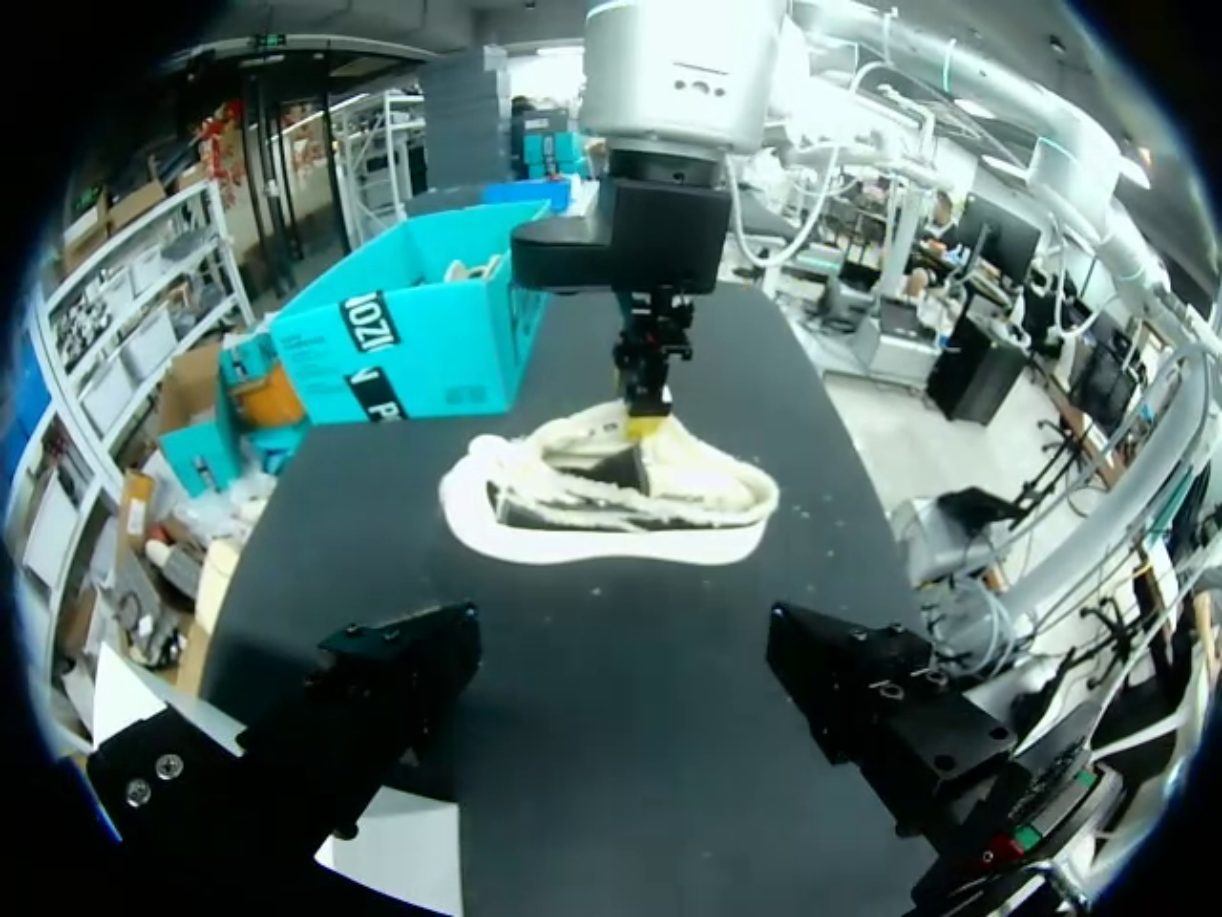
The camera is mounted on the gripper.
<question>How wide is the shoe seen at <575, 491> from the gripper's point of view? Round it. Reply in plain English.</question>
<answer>My estimate is 11 centimeters.</answer>
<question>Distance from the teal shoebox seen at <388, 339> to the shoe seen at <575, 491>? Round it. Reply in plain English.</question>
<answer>That's roughly 26 centimeters.</answer>
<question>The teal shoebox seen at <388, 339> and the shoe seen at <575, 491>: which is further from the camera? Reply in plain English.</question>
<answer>The teal shoebox lies farther out.</answer>
